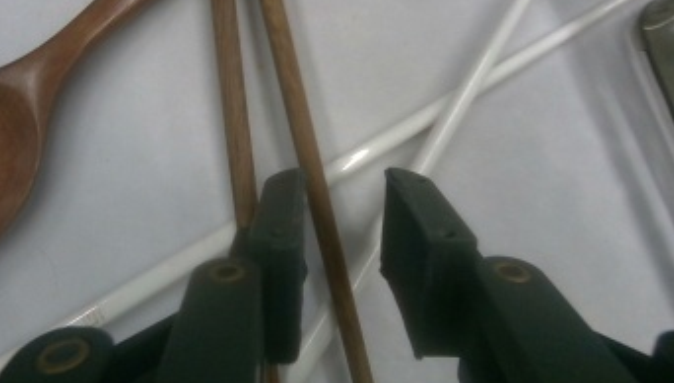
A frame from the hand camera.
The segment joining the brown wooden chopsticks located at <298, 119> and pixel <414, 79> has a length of 4.1 cm.
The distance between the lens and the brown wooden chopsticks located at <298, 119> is 12.4 cm.
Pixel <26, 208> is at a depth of 11.2 cm.
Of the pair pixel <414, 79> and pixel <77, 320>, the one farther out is pixel <414, 79>.
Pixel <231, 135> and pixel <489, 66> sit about 8.6 cm from each other.
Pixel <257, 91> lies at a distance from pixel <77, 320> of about 8.1 cm.
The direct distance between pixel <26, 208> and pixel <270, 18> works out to 8.7 cm.
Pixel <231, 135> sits 12.0 cm from the camera.
